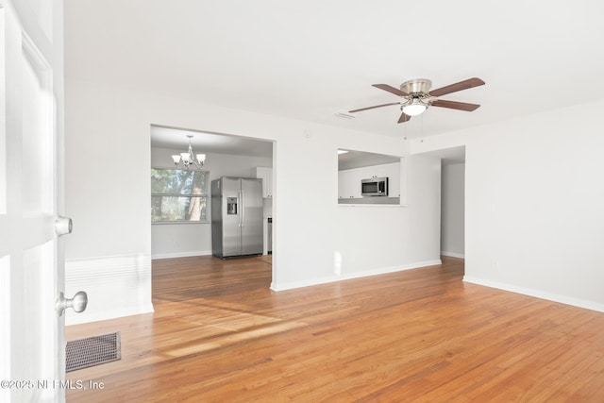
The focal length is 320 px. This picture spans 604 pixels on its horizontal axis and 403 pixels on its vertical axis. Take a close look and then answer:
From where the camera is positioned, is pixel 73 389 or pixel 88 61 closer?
pixel 73 389

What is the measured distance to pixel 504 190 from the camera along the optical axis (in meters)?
4.52

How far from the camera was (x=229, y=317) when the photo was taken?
3.31 meters

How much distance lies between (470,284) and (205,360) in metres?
3.98

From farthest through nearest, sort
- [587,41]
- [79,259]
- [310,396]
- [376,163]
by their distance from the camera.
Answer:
1. [376,163]
2. [79,259]
3. [587,41]
4. [310,396]

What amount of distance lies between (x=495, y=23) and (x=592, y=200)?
2857 mm

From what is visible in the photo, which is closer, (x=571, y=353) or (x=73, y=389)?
(x=73, y=389)

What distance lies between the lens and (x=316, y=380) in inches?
84.3

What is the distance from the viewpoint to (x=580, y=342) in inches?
108

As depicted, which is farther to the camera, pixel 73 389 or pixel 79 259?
pixel 79 259

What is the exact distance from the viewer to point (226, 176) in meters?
6.98

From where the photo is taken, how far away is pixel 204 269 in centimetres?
575

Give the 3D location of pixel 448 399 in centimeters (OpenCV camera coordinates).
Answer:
(90, 121, 194)

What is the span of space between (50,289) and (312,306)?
3152mm

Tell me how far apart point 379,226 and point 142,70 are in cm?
411

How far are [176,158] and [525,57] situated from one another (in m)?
5.35

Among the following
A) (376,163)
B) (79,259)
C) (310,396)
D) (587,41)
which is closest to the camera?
(310,396)

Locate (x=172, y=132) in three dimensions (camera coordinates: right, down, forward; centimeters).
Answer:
(-218, -116, 532)

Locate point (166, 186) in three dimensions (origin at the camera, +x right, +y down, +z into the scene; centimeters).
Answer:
(-300, -33, 702)

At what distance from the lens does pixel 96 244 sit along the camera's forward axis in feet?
10.6

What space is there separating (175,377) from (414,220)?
483 centimetres

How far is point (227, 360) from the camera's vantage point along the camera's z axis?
2.41m

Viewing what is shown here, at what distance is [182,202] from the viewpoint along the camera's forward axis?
721 cm
